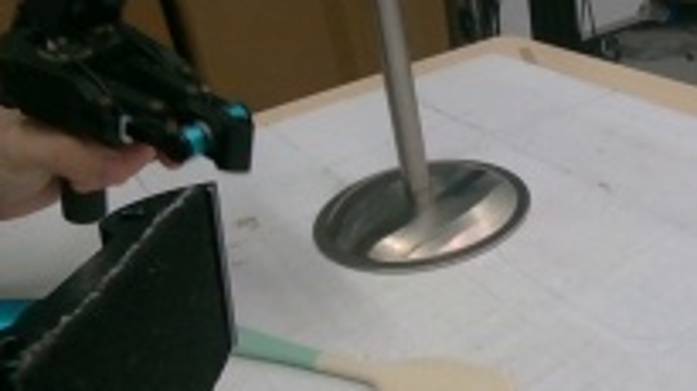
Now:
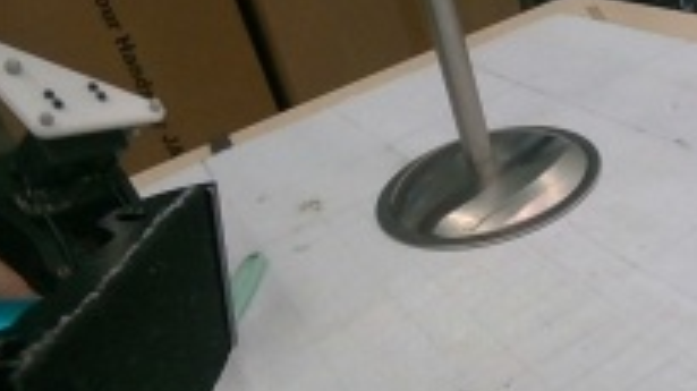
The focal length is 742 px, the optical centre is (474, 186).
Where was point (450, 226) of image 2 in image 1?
[385, 250]
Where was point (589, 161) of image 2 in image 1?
[520, 197]
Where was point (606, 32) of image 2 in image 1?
[538, 75]
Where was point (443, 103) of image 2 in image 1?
[385, 130]
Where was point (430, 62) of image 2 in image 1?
[367, 90]
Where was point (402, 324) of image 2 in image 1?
[339, 342]
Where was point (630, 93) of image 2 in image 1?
[559, 135]
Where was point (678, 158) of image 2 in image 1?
[601, 199]
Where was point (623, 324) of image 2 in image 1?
[548, 350]
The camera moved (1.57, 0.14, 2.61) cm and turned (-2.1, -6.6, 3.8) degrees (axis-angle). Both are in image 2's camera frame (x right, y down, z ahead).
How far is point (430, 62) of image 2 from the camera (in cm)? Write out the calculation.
In image 1: (367, 90)
Lens distortion: small
Corrected for the turn = (367, 90) rotated by (2.1, 6.6, -3.8) degrees = (446, 68)
Disparity in x = 446 - 430 = 16 px
Pixels from centre = 446 - 474 = -28 px
Depth = (focal length * move right - pixels from centre * move ahead) / disparity = (742 * 1.57 - (-28) * 2.61) / 16 = (1164.94 - (-73.08)) / 16 = 1238.02 / 16 = 77.4 cm
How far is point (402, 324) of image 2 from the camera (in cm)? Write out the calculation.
In image 1: (339, 342)
Lens distortion: small
Corrected for the turn = (339, 342) rotated by (2.1, 6.6, -3.8) degrees = (436, 318)
Disparity in x = 436 - 402 = 34 px
Pixels from centre = 436 - 474 = -38 px
Depth = (focal length * move right - pixels from centre * move ahead) / disparity = (742 * 1.57 - (-38) * 2.61) / 34 = (1164.94 - (-99.18)) / 34 = 1264.12 / 34 = 37.2 cm
